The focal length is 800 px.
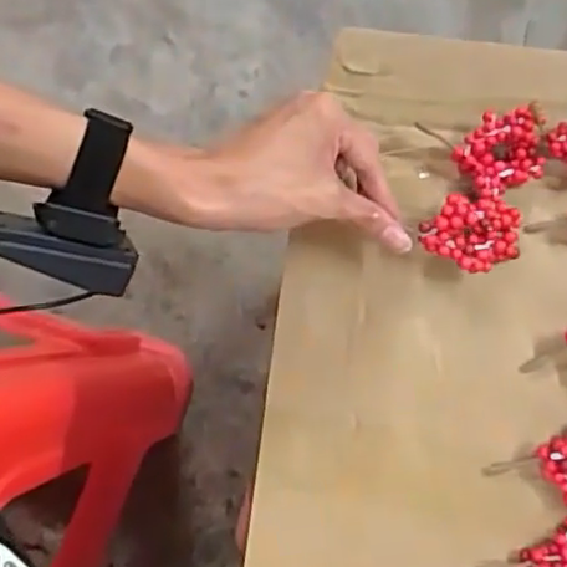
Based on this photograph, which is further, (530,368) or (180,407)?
(180,407)

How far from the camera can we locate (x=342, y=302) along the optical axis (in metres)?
0.49

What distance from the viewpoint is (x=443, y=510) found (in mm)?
477

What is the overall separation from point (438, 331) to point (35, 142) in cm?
25.7

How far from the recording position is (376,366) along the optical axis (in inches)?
19.25

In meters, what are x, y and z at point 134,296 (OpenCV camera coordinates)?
(-0.177, 0.013, 0.977)

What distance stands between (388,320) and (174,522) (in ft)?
1.83

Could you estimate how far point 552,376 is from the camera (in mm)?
482

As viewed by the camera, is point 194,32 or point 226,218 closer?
point 226,218

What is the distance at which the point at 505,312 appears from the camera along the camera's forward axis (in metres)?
0.49

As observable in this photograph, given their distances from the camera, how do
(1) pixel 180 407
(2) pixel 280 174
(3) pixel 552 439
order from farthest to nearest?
(1) pixel 180 407, (3) pixel 552 439, (2) pixel 280 174

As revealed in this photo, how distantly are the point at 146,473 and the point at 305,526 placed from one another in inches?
19.94

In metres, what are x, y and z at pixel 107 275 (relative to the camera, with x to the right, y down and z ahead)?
(-0.088, -0.005, 0.410)

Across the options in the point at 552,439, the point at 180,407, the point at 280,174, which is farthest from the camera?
the point at 180,407

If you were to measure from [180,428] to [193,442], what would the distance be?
0.02 meters

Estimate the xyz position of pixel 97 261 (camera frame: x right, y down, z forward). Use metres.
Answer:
(-0.091, -0.012, 0.401)

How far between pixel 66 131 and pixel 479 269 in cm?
24.5

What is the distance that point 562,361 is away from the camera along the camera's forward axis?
0.48 m

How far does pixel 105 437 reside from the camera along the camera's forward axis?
0.77 metres

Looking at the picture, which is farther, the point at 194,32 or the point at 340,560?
the point at 194,32

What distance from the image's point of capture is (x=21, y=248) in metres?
0.39

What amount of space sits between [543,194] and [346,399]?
180 mm

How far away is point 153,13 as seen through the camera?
100.8 centimetres
